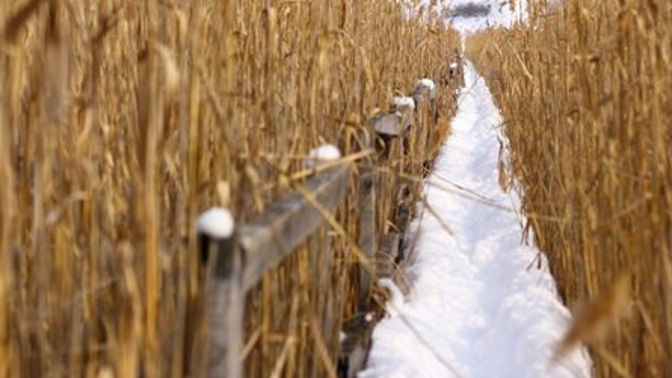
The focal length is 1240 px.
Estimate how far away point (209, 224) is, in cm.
350.9
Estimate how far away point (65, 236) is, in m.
3.716
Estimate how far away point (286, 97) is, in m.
5.089
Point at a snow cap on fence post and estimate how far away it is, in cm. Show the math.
Location: (213, 230)
Edges: (200, 259), (224, 209)
Span in the image = √((224 − 200)² + (259 − 209)²) = 55 px
True span ≈ 15.7 cm
Depth = focal length × true span / span in the image = 1240 × 15.7 / 55 = 354.0 cm
